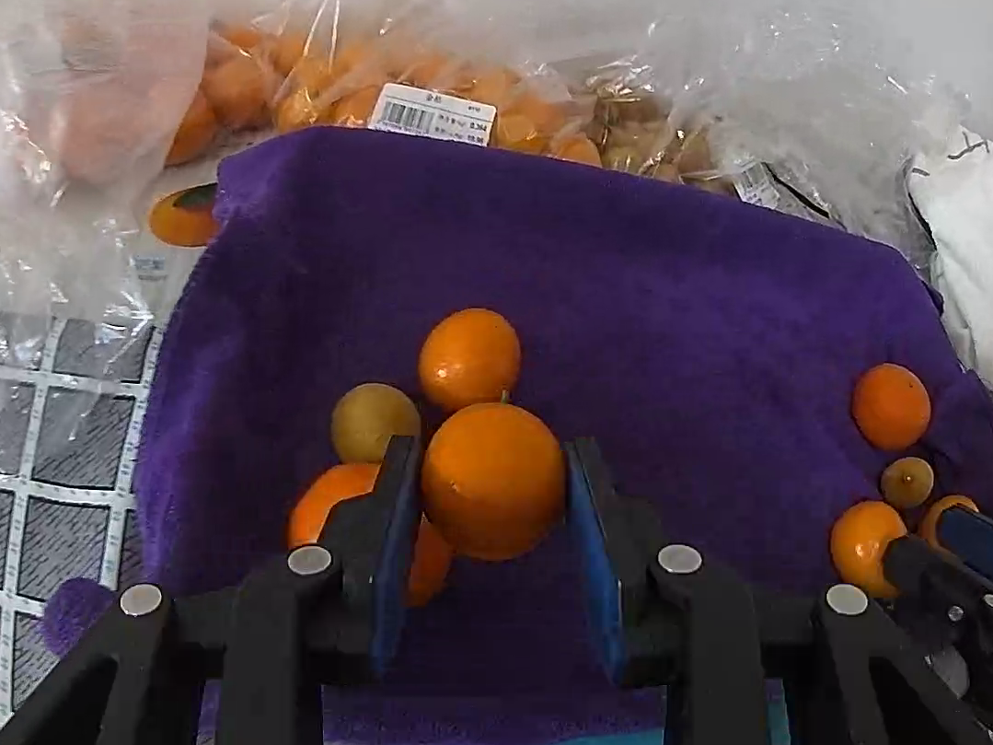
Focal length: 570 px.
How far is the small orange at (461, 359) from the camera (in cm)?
18.1
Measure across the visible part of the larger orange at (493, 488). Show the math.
Real span ≈ 3.3 cm
Edges: (493, 403), (493, 559)
Span in pixels = 559 - 403 = 156 px
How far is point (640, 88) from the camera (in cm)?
29.2
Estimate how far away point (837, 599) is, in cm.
6.3
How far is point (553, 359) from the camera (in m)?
0.208
